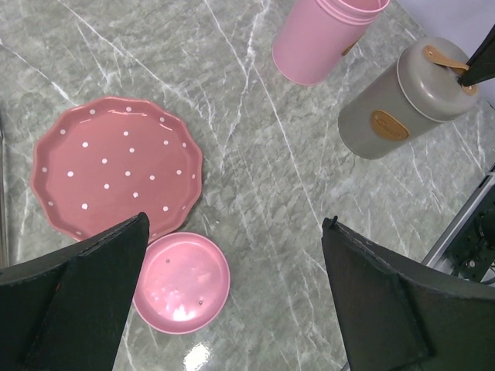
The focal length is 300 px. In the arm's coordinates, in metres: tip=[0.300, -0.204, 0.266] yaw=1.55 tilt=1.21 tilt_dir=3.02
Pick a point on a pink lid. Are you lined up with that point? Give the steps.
Pink lid: pixel (182, 286)
Spot straight below the gripper: (191, 260)
Gap right in the picture: about -0.008 m
Gap up in the picture: about -0.030 m
Picture right, in the arm's axes = (cos(yaw), sin(yaw)) = (cos(1.55), sin(1.55)) = (0.021, 1.000)
Picture up, in the arm's axes = (-sin(yaw), cos(yaw)) = (-1.000, 0.021)
Move = gap right * picture right + gap up * picture up = -0.008 * (0.021, 1.000) + (-0.030) * (-1.000, 0.021) = (0.030, -0.009) m
Goal = tip + move = (0.300, -0.204) + (0.030, -0.009) = (0.330, -0.213) m
Distance to move = sqrt(0.030^2 + (-0.009)^2) = 0.031 m
Lined up (within 0.02 m)? 0.031 >= 0.02, so no
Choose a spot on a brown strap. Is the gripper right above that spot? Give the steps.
Brown strap: pixel (434, 56)
Spot straight below the gripper: (191, 260)
Gap right in the picture: about 0.256 m
Gap up in the picture: about 0.234 m
Picture right, in the arm's axes = (cos(yaw), sin(yaw)) = (cos(1.55), sin(1.55)) = (0.021, 1.000)
Picture up, in the arm's axes = (-sin(yaw), cos(yaw)) = (-1.000, 0.021)
Move = gap right * picture right + gap up * picture up = 0.256 * (0.021, 1.000) + 0.234 * (-1.000, 0.021) = (-0.229, 0.261) m
Goal = tip + move = (0.300, -0.204) + (-0.229, 0.261) = (0.071, 0.057) m
Distance to move = sqrt((-0.229)^2 + 0.261^2) = 0.347 m
Lined up (within 0.02 m)? 0.347 >= 0.02, so no
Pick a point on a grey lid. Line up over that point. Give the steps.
Grey lid: pixel (430, 85)
Spot straight below the gripper: (191, 260)
Gap right in the picture: about 0.249 m
Gap up in the picture: about 0.196 m
Picture right, in the arm's axes = (cos(yaw), sin(yaw)) = (cos(1.55), sin(1.55)) = (0.021, 1.000)
Picture up, in the arm's axes = (-sin(yaw), cos(yaw)) = (-1.000, 0.021)
Move = gap right * picture right + gap up * picture up = 0.249 * (0.021, 1.000) + 0.196 * (-1.000, 0.021) = (-0.191, 0.253) m
Goal = tip + move = (0.300, -0.204) + (-0.191, 0.253) = (0.109, 0.049) m
Distance to move = sqrt((-0.191)^2 + 0.253^2) = 0.317 m
Lined up before the move (within 0.02 m)? 0.317 >= 0.02, so no
